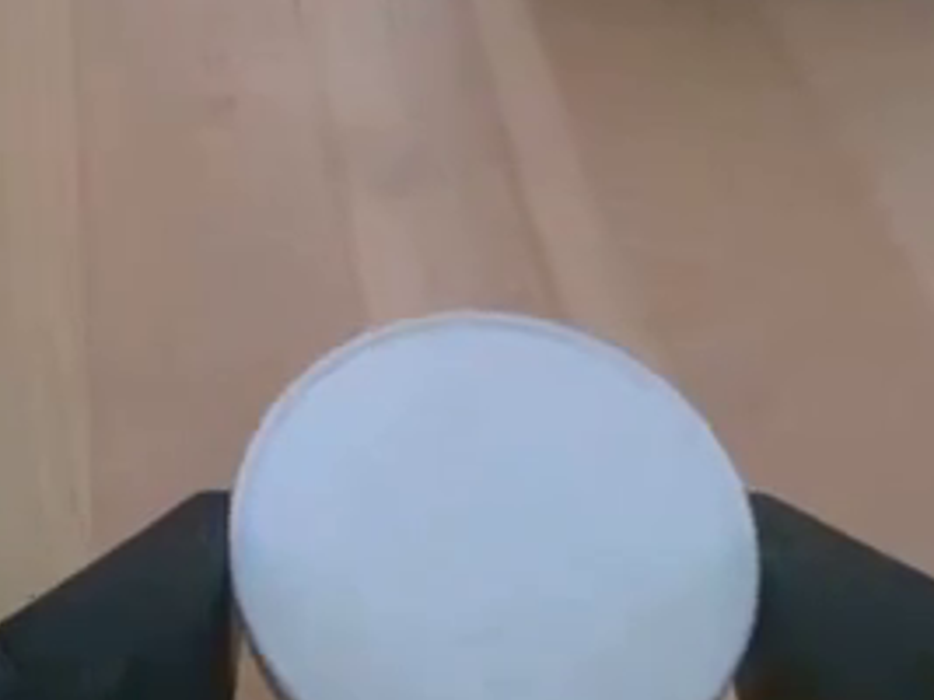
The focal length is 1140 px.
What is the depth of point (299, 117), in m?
0.220
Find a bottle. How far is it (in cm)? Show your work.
Position in the image: (491, 610)
Endpoints: (278, 694), (739, 482)
Apparent size = sqrt((739 - 278)^2 + (694 - 482)^2) = 507 px
Physical size: about 4.2 cm
Distance from the camera = focal length * physical size / apparent size = 1140 * 4.2 / 507 = 9.4 cm
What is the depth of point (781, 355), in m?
0.184
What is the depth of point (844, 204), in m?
0.202
